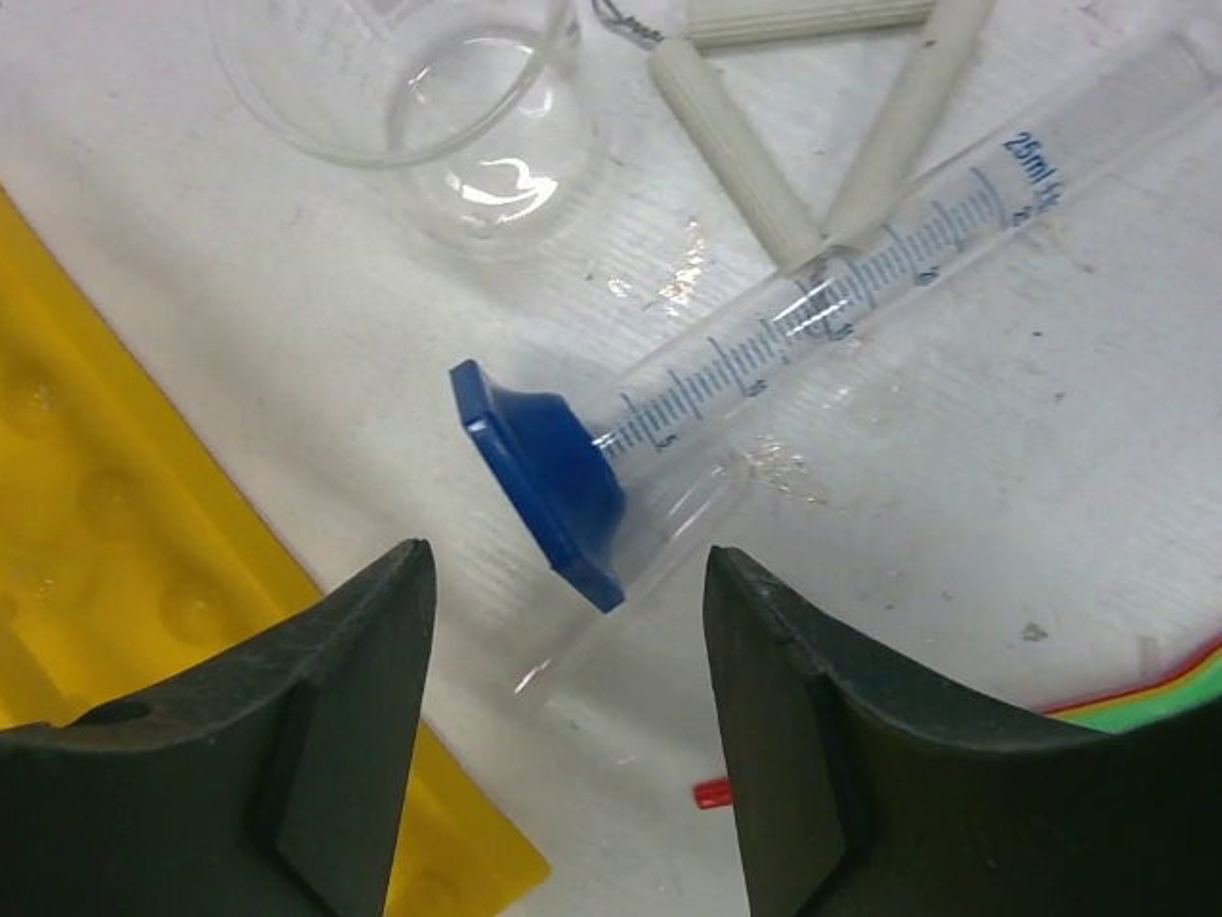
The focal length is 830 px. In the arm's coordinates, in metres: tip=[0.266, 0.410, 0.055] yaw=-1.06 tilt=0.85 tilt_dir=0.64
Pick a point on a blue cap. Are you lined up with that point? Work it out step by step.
Blue cap: at (531, 438)
Going straight down, the gripper lands at: (567, 558)
Gap right in the image ~ -0.007 m
Gap up in the image ~ 0.022 m
Image right, in the arm's axes = (cos(yaw), sin(yaw)) = (cos(-1.06), sin(-1.06)) = (0.489, -0.872)
Image up, in the arm's axes = (-sin(yaw), cos(yaw)) = (0.872, 0.489)
Move = gap right * image right + gap up * image up = -0.007 * (0.489, -0.872) + 0.022 * (0.872, 0.489) = (0.016, 0.017) m
Goal = tip + move = (0.266, 0.410) + (0.016, 0.017) = (0.282, 0.427) m
Length of the move = sqrt(0.016**2 + 0.017**2) = 0.023 m
Lined up (within 0.02 m)? 0.023 >= 0.02, so no
